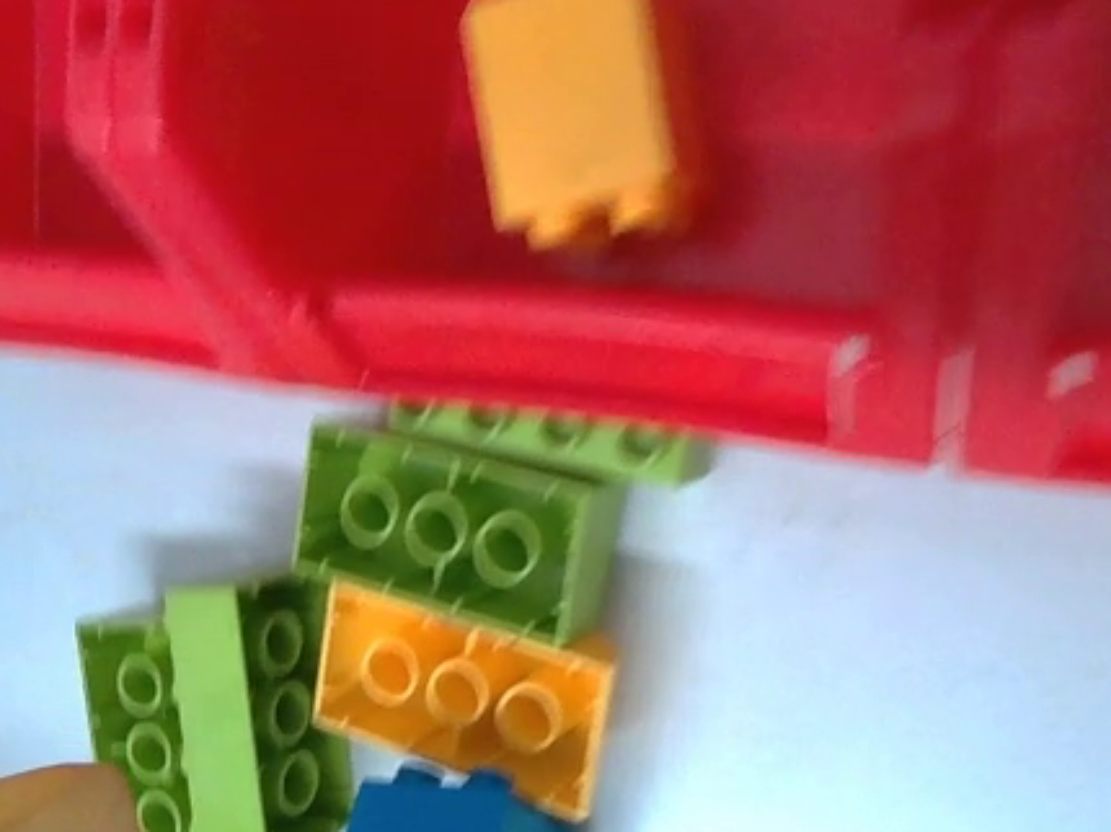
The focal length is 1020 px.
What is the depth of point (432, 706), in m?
0.206
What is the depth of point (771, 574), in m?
0.202
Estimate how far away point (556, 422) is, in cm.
19.3
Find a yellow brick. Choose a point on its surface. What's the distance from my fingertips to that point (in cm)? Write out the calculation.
Where the fingertips would meet: pixel (640, 820), depth ≈ 9.4 cm
Yellow brick: pixel (572, 96), depth ≈ 17.1 cm
Ahead = object depth - fingertip depth = 17.1 - 9.4 = 7.7 cm
Right of the fingertips ≈ -1.0 cm
Down from the fingertips ≈ -9.4 cm
Total distance = √(ahead² + right² + down²) = √(7.7² + (-1.0)² + (-9.4)²) = 12.2 cm
